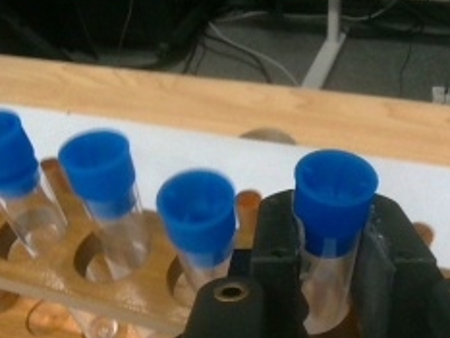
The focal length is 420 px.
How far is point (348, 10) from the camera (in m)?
1.810
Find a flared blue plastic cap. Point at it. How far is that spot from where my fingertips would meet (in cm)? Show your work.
Where the fingertips would meet: at (316, 230), depth ≈ 11.2 cm
Flared blue plastic cap: at (197, 194), depth ≈ 8.3 cm
Forward = object depth - fingertip depth = 8.3 - 11.2 = -2.9 cm
Right of the fingertips ≈ -2.6 cm
Down from the fingertips ≈ -0.9 cm
Total distance = √(forward² + right² + down²) = √((-2.9)² + (-2.6)² + (-0.9)²) = 4.0 cm
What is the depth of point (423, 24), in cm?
171.7
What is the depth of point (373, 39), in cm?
165.2
